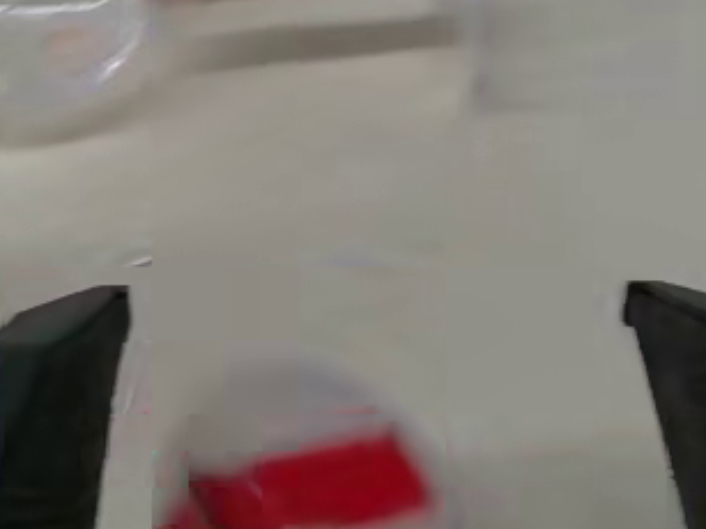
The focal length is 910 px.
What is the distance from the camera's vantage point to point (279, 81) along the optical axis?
239 millimetres

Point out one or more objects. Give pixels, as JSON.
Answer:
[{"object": "red-and-white cap", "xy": [300, 523]}]

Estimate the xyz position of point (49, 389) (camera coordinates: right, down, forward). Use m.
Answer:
(-0.025, 0.010, 0.074)

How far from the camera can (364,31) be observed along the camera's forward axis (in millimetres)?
249

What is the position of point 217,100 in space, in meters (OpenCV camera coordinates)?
(-0.036, -0.043, 0.236)

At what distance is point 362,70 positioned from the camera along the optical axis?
239mm

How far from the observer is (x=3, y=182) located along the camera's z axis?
0.224 metres

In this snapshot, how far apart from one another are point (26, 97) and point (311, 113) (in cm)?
7.8

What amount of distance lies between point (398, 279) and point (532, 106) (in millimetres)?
65

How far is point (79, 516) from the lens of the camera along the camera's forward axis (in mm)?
80

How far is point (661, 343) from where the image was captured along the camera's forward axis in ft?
0.323

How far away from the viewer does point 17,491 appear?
0.215 ft

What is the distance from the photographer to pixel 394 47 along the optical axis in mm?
244

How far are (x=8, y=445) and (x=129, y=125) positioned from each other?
0.178 metres
